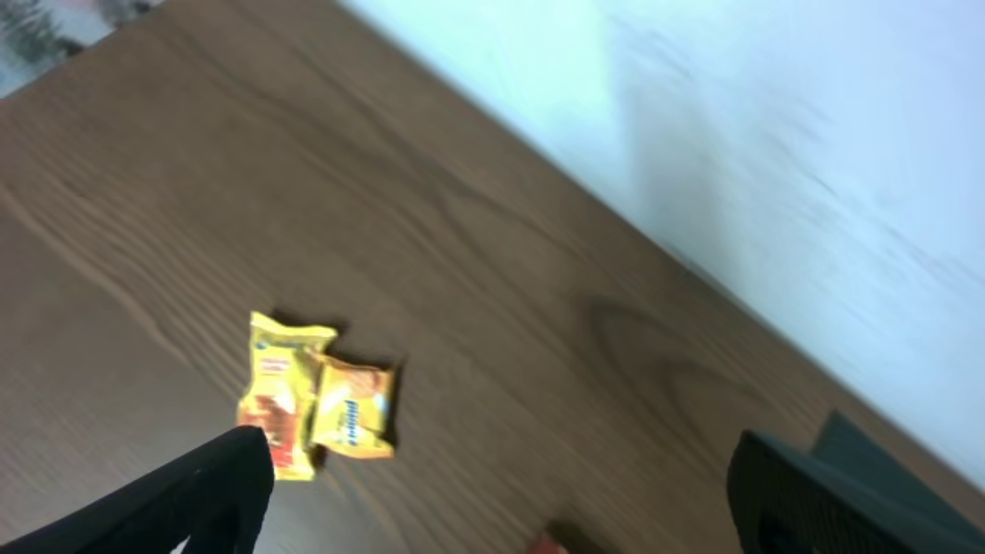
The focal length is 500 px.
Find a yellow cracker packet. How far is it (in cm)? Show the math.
Pixel: (357, 385)
Endpoints: (351, 455), (362, 367)
Span in the image = √((362 - 351)² + (455 - 367)²) = 89 px
Actual span ≈ 6.6 cm
Distance = focal length · actual span / span in the image = 500 · 6.6 / 89 = 37.1 cm
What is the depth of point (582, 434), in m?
0.428
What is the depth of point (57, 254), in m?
0.403
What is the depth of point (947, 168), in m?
0.325
